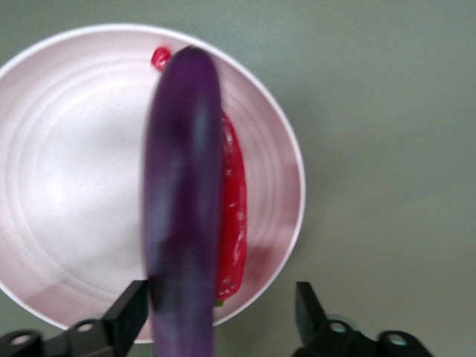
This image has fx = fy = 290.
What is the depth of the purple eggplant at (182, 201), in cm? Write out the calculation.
Actual size ≈ 3.9 cm
Edges: (142, 200), (220, 203)
Size in the image = sqrt((220 - 142)^2 + (203 - 200)^2) = 78 px
Depth = focal length * actual size / size in the image = 290 * 3.9 / 78 = 14.5 cm
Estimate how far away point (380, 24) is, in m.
0.192
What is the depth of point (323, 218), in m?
0.222
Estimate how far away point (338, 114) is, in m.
0.203
